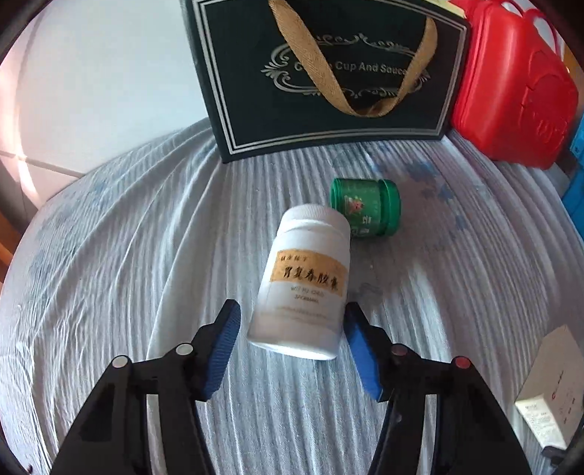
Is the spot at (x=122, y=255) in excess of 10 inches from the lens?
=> Nope
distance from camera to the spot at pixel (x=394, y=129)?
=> 9 inches
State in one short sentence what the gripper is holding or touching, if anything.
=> The gripper's two black fingers are on either side of a white bottle with a tan label, apparently gripping it.
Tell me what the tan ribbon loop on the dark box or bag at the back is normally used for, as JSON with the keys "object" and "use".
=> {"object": "tan ribbon loop", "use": "a handle for carrying the box or bag"}
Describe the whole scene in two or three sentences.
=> A black two-fingered gripper reaches over a surface covered with a wrinkled grey cloth, with its fingers around a white bottle with a tan label. A small green cylindrical object is just behind the bottle, and a dark box or bag with a tan ribbon handle is at the back. A shiny red item is at the upper right, and part of a pale object shows at the right edge.
